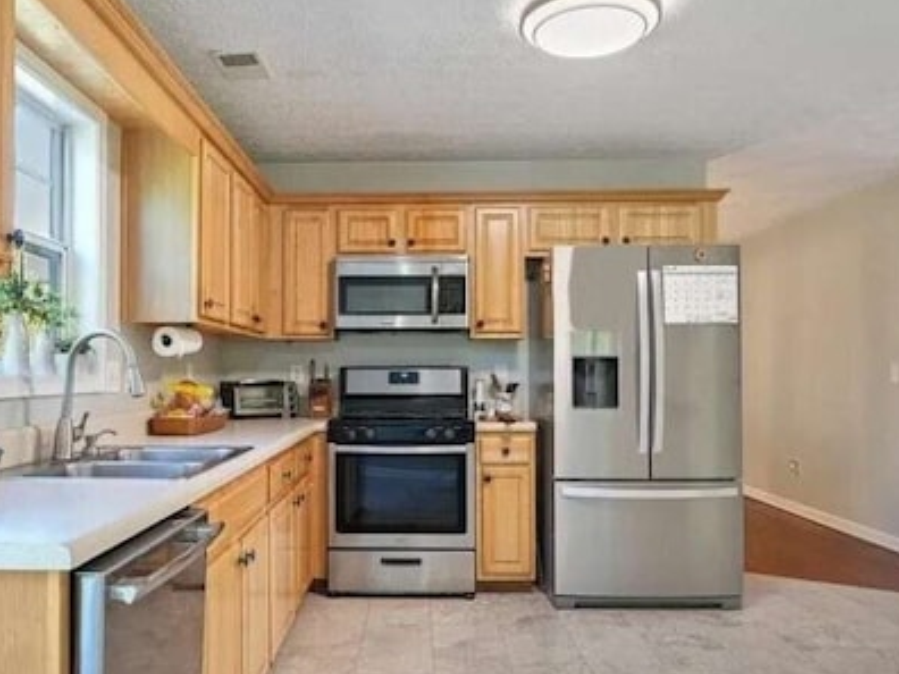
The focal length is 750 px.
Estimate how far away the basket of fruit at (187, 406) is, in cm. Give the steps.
Opposite edges: (148, 418), (227, 418)
Actual size ≈ 34.6 cm
Apparent size = 227 − 148 = 79 px
Depth = focal length × actual size / apparent size = 750 × 34.6 / 79 = 328.5 cm
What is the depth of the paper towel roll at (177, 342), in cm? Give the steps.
Opposite edges: (150, 342), (203, 342)
Actual size ≈ 21.8 cm
Apparent size = 203 − 150 = 53 px
Depth = focal length × actual size / apparent size = 750 × 21.8 / 53 = 308.5 cm
